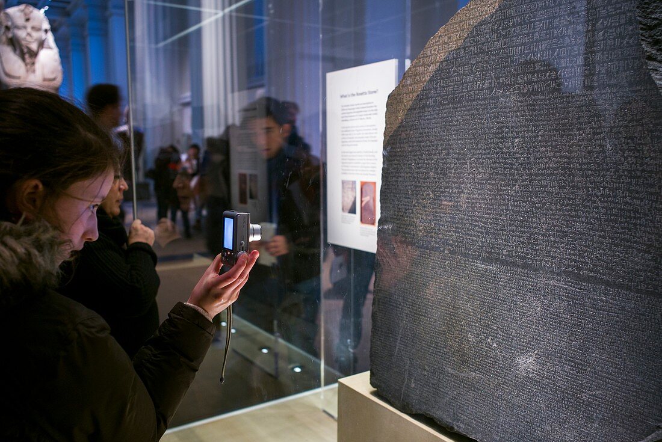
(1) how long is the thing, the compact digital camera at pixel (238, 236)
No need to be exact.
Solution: 0.1 m
